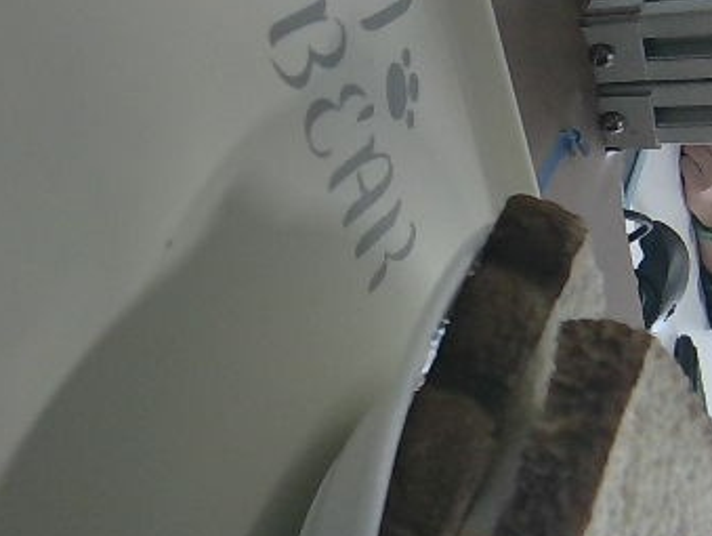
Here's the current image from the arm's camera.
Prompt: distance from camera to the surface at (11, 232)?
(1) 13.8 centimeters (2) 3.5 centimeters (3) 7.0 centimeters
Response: 1

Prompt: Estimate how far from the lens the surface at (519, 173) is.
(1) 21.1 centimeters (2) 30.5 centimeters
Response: 2

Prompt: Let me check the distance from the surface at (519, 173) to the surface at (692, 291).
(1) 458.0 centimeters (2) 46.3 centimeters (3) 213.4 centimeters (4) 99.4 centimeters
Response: 4

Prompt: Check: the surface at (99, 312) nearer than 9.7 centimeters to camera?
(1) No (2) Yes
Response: 1

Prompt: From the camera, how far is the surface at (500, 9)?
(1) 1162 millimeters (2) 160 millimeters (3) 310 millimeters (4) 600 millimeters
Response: 3

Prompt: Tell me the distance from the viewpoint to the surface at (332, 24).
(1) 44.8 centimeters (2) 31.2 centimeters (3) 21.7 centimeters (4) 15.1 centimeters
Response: 3

